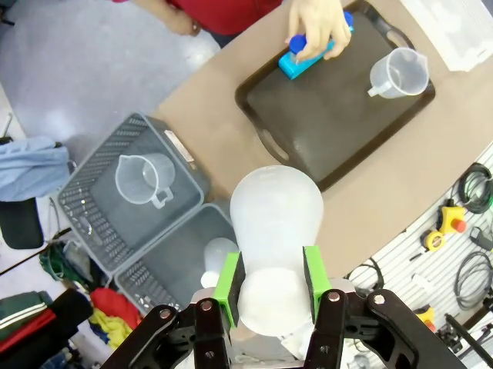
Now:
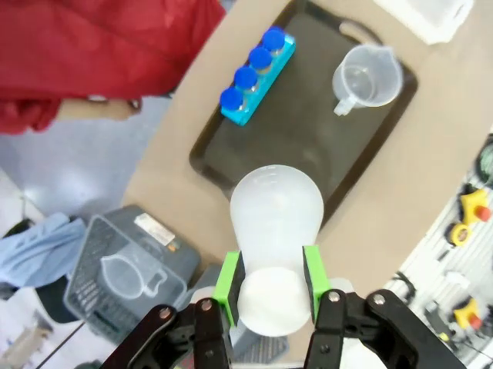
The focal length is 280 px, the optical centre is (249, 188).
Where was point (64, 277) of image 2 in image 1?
[34, 199]
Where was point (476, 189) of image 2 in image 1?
[456, 206]
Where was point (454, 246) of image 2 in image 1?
[428, 250]
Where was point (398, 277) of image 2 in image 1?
[371, 264]
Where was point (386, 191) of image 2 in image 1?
[389, 172]
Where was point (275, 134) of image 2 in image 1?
[314, 95]
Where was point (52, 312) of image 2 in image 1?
[7, 235]
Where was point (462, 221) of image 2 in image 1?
[439, 230]
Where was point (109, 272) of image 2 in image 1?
[122, 173]
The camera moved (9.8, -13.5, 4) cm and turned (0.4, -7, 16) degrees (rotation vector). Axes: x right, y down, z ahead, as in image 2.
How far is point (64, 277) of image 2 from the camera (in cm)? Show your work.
In image 1: (34, 199)
Lens distortion: too large to triangulate
Estimated depth ≈ 134.4 cm
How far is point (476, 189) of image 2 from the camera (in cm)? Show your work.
In image 1: (456, 206)
Lens distortion: too large to triangulate
Estimated depth ≈ 57.9 cm
